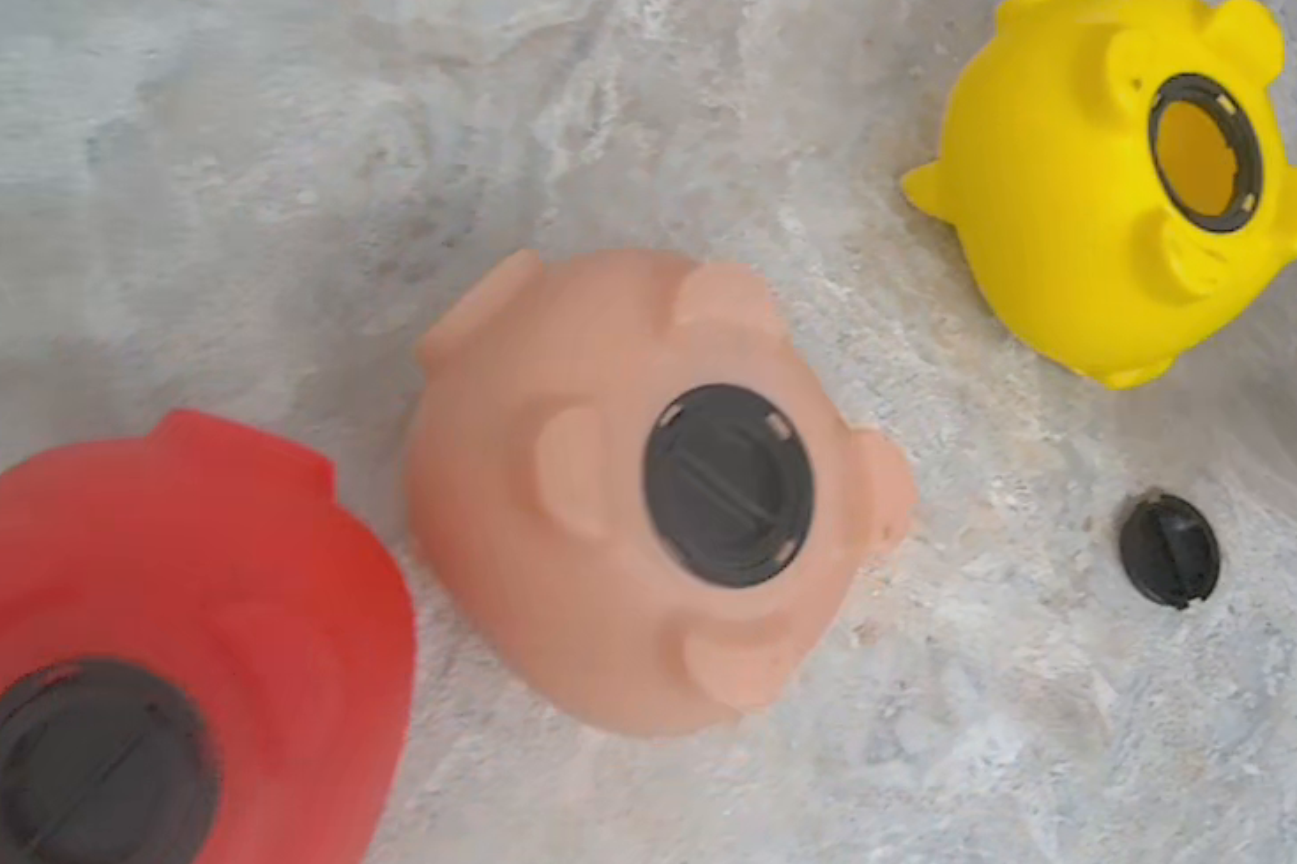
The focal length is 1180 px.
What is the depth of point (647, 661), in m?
0.262
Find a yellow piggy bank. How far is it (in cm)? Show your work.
Pixel: (1122, 188)
Edges: (1008, 0), (1243, 307)
Size in the image = √((1243 - 1008)² + (307 - 0)²) = 387 px
Actual size ≈ 11.5 cm
Distance = focal length · actual size / size in the image = 1180 · 11.5 / 387 = 35.1 cm
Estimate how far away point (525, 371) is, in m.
0.265
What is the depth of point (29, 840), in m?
0.214
